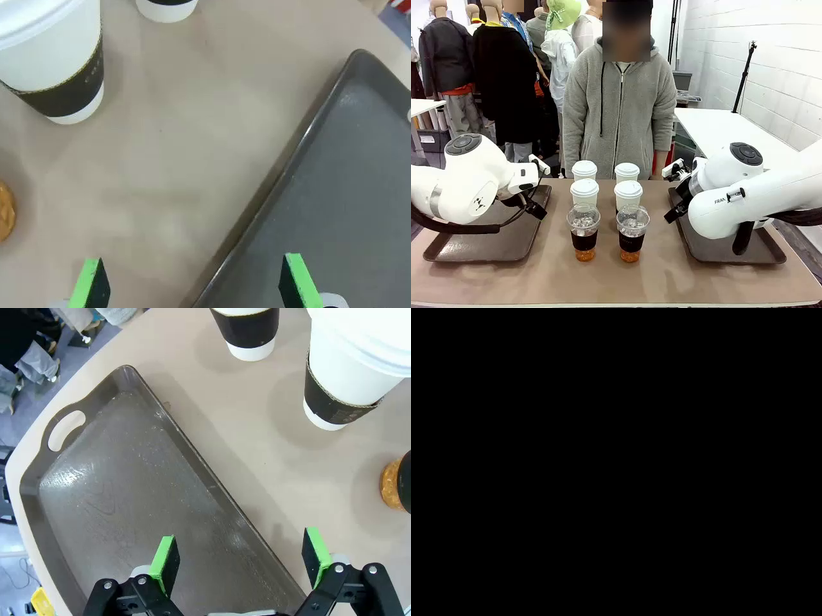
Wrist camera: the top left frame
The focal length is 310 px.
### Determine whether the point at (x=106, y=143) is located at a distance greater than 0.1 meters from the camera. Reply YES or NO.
YES

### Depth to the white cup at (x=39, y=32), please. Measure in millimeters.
~103 millimeters

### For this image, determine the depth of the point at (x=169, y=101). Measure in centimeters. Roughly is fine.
~26 centimeters

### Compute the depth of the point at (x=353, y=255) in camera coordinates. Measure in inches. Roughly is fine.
~10 inches

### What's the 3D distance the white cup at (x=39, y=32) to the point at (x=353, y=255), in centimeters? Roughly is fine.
~30 centimeters

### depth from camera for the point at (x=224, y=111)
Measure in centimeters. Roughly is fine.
~27 centimeters

